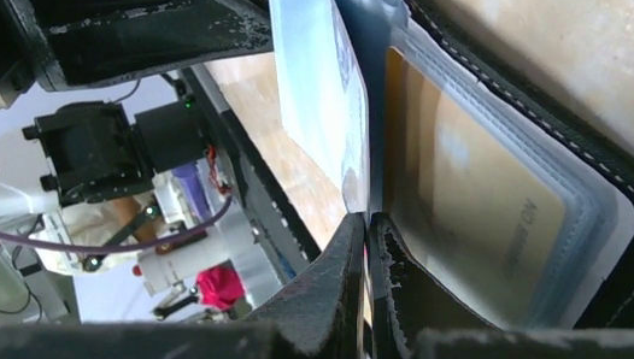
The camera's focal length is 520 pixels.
From the lens, pixel x=504, y=76 is about 91 mm away.
Going straight from pixel x=516, y=159 to pixel x=441, y=13 covers 35 mm.
The camera sees pixel x=441, y=13 at a depth of 106 mm.
